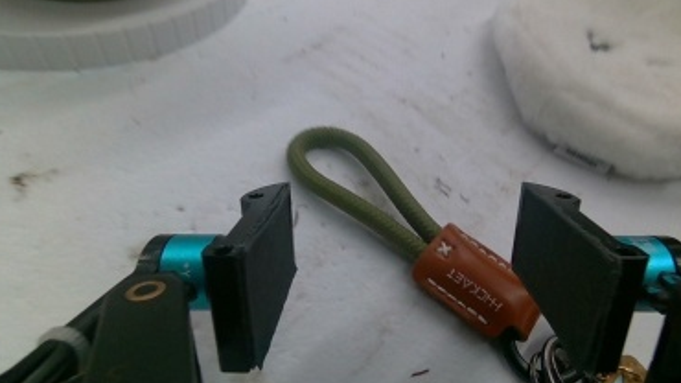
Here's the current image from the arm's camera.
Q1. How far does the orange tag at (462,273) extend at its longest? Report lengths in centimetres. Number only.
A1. 3.9

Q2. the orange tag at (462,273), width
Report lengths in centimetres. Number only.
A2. 2.2

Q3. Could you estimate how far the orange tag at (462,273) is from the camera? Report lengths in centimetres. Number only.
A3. 12.2

